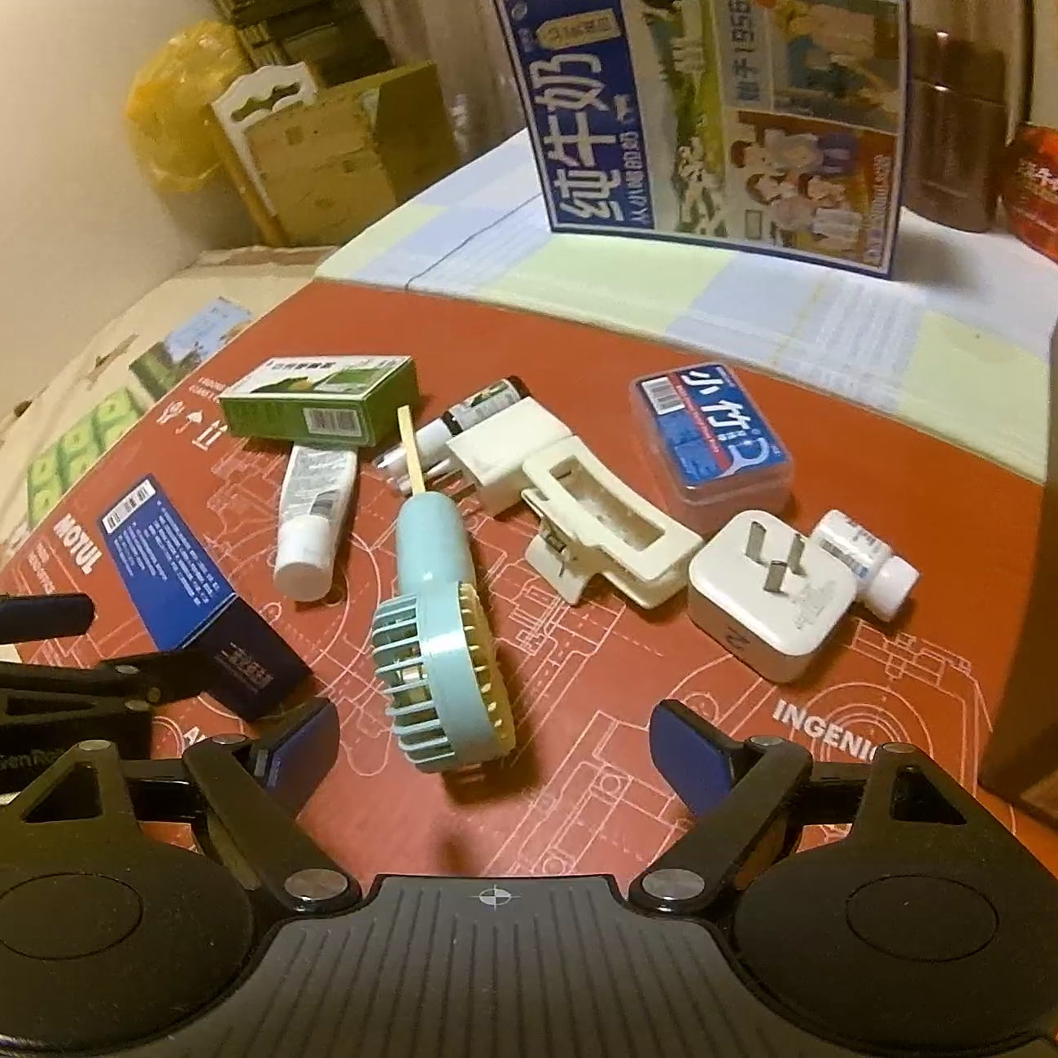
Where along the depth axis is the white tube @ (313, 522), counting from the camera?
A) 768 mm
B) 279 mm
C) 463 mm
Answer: B) 279 mm
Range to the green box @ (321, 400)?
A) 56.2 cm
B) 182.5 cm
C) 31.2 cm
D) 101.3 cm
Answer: C) 31.2 cm
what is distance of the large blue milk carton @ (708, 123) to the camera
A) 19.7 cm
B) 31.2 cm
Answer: B) 31.2 cm
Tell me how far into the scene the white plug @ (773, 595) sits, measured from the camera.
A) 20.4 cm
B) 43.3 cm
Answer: A) 20.4 cm
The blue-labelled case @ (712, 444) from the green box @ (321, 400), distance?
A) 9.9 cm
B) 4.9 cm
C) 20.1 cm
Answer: C) 20.1 cm
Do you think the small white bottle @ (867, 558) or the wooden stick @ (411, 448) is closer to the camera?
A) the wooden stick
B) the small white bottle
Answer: B) the small white bottle
